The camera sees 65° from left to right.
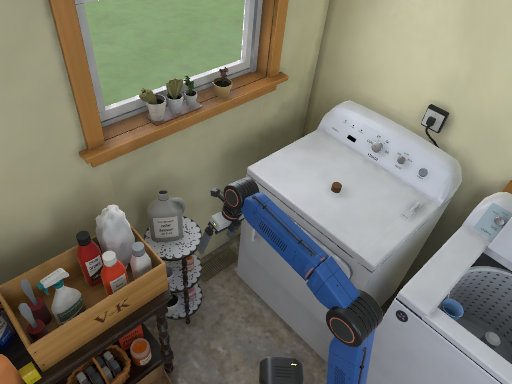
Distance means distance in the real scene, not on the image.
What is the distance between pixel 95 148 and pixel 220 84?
638 millimetres

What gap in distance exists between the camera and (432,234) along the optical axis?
7.256ft

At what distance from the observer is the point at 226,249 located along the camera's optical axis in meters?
2.687

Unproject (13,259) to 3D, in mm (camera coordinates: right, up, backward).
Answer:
(-952, -265, -1585)

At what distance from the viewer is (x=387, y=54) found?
1.941 metres

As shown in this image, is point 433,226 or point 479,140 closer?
point 479,140

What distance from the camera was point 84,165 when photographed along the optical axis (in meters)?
1.568

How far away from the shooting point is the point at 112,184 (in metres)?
1.724

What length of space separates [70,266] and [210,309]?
1.020m

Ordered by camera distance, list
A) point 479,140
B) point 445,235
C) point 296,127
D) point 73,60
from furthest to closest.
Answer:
point 296,127, point 445,235, point 479,140, point 73,60

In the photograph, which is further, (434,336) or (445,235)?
(445,235)

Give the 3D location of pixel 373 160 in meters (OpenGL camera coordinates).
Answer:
(0.583, 0.156, -2.004)

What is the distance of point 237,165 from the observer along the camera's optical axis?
2.308 meters

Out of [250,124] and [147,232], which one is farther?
[250,124]

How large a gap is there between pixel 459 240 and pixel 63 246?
66.05 inches

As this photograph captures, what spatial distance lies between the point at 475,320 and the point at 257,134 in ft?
4.758

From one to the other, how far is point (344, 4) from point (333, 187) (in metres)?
0.926

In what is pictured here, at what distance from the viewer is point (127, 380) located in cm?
189.2

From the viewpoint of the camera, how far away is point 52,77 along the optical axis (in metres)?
1.289

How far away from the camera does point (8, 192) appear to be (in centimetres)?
140.8

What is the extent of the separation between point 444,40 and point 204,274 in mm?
1812

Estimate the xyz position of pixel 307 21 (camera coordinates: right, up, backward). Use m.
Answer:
(0.257, 0.852, -2.017)

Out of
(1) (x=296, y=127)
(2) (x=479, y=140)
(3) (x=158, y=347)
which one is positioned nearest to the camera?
(2) (x=479, y=140)
